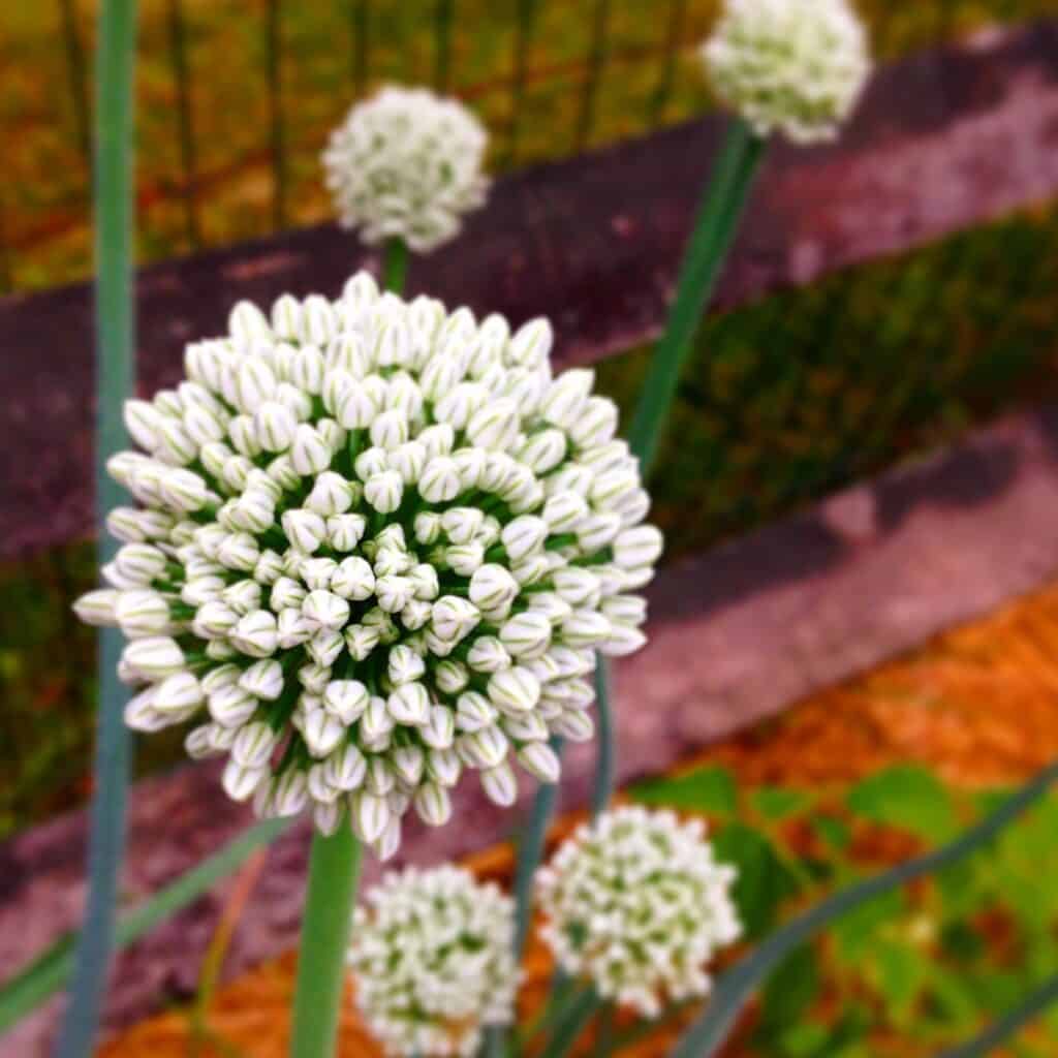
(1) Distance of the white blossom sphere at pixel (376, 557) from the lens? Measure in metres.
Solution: 0.283
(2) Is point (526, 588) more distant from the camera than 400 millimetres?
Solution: nope
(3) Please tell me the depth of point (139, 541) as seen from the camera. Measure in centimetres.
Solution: 29.5
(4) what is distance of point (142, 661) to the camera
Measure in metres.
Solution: 0.283
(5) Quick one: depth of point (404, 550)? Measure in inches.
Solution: 11.2
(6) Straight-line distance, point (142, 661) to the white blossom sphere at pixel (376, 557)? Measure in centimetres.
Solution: 3.1
